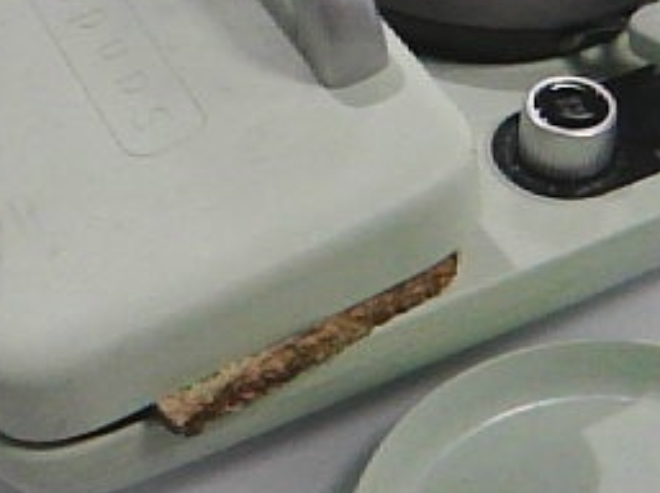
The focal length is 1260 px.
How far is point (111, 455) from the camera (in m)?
0.370
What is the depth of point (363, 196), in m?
0.362
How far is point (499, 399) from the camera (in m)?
0.435
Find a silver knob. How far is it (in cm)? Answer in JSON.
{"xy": [566, 121], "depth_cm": 42.9}
